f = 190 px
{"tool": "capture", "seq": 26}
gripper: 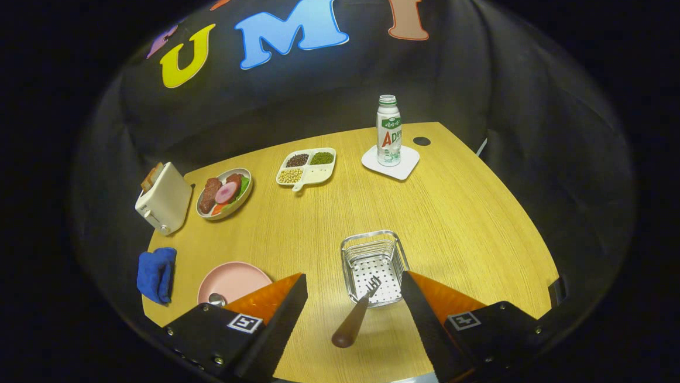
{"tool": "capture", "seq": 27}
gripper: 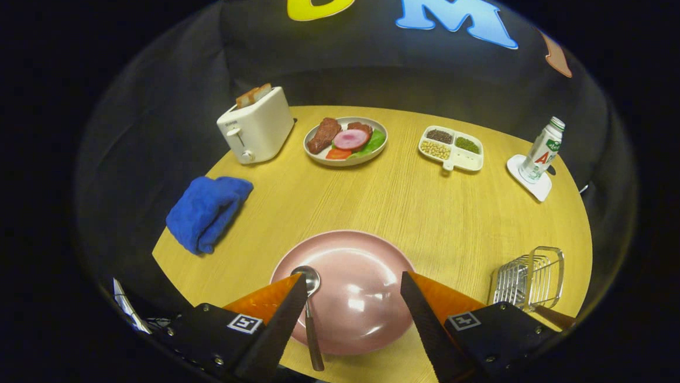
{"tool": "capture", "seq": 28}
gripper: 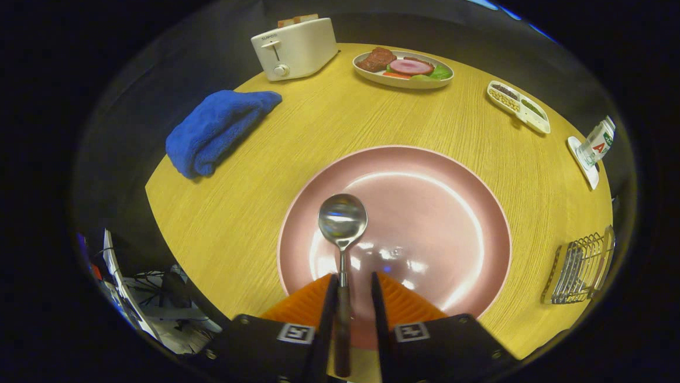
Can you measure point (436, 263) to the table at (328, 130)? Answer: About 204 mm.
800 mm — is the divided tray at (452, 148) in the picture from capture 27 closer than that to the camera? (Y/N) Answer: Y.
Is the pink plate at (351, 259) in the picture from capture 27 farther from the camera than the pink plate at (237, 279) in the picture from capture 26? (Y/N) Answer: N.
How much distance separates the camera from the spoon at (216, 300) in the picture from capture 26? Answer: About 243 mm.
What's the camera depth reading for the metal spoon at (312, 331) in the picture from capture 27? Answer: About 166 mm.
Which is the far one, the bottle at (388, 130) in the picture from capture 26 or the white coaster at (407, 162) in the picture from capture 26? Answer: The white coaster.
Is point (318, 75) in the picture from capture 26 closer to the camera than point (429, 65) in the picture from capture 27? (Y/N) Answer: N.
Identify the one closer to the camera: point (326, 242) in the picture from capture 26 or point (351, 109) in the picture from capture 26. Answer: Point (326, 242) in the picture from capture 26.
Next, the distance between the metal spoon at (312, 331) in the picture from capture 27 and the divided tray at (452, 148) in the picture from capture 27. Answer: About 472 mm.
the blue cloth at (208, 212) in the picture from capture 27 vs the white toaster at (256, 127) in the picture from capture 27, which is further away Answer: The white toaster.
